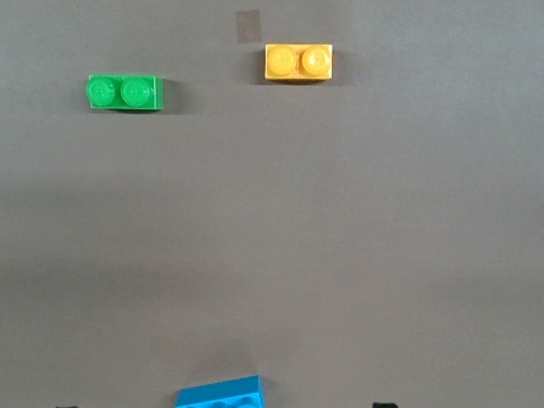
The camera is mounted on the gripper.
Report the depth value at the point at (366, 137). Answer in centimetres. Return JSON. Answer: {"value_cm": 51.6}
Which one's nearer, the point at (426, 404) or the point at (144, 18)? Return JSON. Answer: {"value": "point at (144, 18)"}
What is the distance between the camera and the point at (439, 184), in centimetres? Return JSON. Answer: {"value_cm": 52.7}
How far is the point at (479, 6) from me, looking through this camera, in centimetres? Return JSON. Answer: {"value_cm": 49.6}
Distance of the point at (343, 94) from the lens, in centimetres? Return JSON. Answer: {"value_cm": 50.7}
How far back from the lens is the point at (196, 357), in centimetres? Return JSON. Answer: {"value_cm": 55.5}
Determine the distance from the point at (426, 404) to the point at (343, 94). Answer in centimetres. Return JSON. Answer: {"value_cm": 37.2}
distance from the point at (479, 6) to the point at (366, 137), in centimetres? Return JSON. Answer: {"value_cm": 16.6}
